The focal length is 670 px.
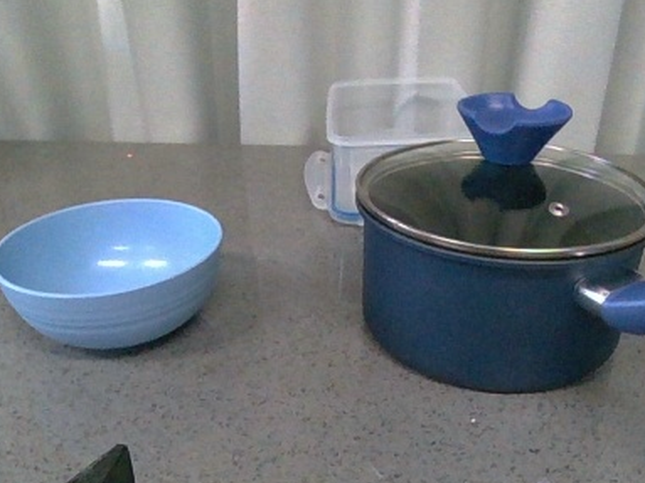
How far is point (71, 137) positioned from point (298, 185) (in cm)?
32.1

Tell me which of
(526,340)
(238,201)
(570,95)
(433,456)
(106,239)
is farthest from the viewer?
(570,95)

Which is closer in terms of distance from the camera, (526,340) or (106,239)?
(526,340)

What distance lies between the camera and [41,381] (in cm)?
37.4

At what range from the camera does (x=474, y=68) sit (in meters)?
0.72

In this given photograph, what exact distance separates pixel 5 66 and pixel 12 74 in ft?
0.03

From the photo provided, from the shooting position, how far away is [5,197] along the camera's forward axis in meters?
0.64

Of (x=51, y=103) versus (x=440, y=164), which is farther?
(x=51, y=103)

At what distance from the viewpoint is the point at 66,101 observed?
0.79 metres

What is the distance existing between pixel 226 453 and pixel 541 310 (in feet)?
0.56

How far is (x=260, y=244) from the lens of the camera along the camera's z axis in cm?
53.2

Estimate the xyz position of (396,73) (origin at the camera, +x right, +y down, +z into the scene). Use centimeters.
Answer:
(7.9, -17.8, 73.6)

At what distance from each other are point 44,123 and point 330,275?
0.48m

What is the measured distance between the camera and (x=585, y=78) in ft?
2.30

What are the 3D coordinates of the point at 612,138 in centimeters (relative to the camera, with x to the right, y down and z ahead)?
(32.3, -11.4, 75.4)

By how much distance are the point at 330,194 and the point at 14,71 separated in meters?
0.41

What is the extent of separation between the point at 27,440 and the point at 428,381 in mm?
211

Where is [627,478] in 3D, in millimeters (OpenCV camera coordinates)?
(141, 110, 296)

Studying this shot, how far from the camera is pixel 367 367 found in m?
0.38

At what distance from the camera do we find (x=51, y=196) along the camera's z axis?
64.1cm

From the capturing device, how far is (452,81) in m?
0.72

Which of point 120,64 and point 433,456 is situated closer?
point 433,456

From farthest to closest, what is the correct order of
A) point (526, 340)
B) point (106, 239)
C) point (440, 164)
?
point (106, 239)
point (440, 164)
point (526, 340)
